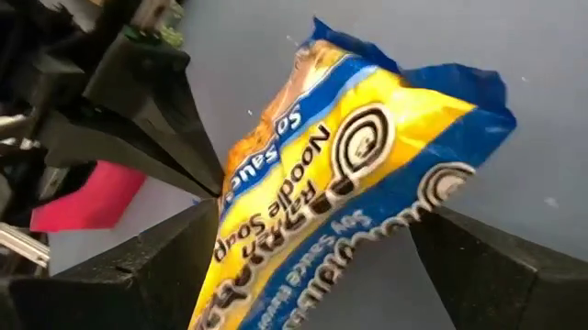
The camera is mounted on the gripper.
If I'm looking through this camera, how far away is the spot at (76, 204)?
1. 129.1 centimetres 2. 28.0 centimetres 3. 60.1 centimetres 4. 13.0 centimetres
2.
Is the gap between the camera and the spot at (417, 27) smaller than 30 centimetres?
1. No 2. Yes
2.
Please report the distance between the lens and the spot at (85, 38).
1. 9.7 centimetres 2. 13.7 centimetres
2.
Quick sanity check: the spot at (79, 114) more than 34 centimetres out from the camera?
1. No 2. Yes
1.
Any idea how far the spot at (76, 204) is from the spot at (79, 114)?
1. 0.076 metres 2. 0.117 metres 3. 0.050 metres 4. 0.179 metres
4.
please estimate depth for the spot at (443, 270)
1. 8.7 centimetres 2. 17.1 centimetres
1.
